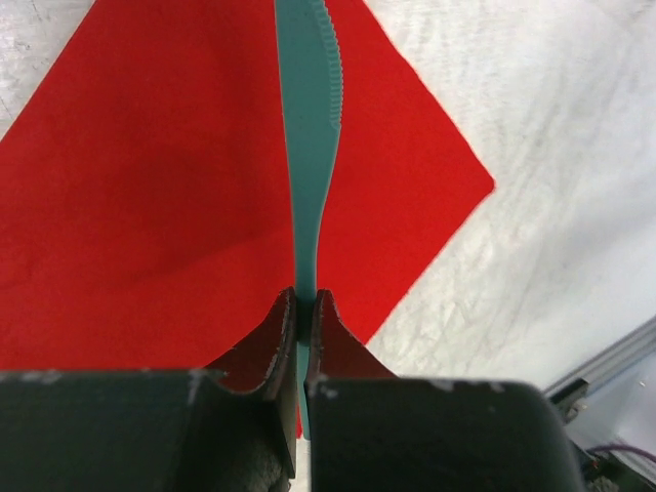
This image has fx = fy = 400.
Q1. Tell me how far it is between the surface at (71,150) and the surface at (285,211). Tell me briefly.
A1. Around 8.5 cm, point to point.

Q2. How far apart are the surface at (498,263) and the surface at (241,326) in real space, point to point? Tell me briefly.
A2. About 18.9 cm apart.

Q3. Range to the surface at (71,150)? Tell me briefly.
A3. Depth: 13.4 cm.

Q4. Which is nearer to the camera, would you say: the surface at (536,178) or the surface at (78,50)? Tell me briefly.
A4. Going with the surface at (78,50).

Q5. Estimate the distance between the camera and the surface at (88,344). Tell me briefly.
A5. 16.6 cm from the camera.

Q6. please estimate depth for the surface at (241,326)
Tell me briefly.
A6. Close to 19.9 cm.

